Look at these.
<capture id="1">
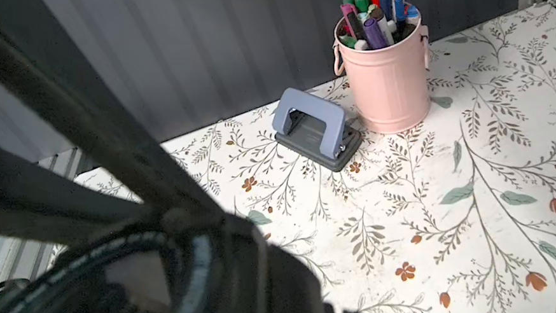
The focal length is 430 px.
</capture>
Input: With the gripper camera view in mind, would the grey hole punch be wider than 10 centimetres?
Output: No.
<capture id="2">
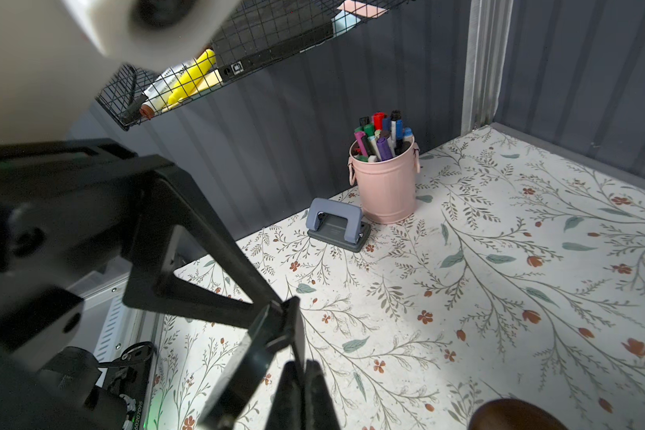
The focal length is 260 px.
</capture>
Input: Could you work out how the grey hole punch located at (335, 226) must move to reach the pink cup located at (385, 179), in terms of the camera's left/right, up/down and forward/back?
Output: Right: 6.5 centimetres, up: 6.5 centimetres and back: 6.7 centimetres.
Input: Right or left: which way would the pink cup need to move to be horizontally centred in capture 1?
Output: Left.
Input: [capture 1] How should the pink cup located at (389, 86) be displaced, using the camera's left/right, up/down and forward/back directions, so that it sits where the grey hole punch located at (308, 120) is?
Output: Left: 9.1 centimetres, down: 3.9 centimetres and forward: 7.0 centimetres.
